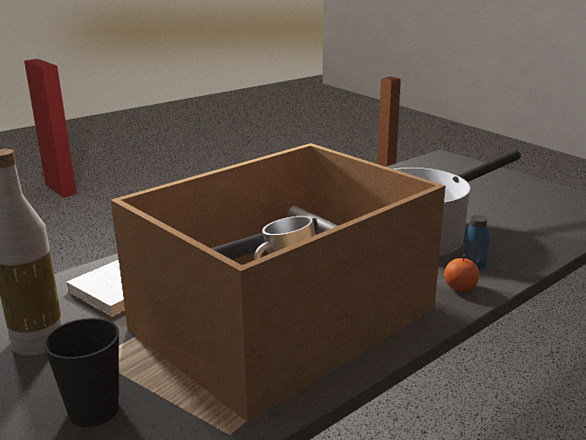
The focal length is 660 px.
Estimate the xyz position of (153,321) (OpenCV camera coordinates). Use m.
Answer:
(-0.204, 0.148, 0.976)

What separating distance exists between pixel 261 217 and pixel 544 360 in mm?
1608

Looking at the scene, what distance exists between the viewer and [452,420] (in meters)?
2.072

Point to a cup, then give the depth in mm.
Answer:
(88,373), 807 mm

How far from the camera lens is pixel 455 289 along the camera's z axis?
3.724 ft

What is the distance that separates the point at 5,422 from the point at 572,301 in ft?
7.915

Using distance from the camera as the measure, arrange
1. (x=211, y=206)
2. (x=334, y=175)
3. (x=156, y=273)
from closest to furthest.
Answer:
(x=156, y=273) → (x=211, y=206) → (x=334, y=175)

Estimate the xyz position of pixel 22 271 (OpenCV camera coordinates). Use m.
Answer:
(-0.377, 0.071, 0.940)

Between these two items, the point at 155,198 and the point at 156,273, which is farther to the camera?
the point at 155,198

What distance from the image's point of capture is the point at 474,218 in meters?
1.201

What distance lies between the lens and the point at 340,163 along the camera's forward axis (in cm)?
115.3

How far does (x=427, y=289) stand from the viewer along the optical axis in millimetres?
1063

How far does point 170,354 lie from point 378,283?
319 millimetres

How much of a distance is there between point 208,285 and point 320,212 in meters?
0.444

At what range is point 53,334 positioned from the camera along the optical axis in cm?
84.5

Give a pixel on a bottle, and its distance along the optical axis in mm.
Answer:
(21, 261), 935 mm

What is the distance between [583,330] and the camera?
2522mm

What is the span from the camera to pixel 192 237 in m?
1.075

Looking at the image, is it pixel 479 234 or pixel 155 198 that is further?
pixel 479 234
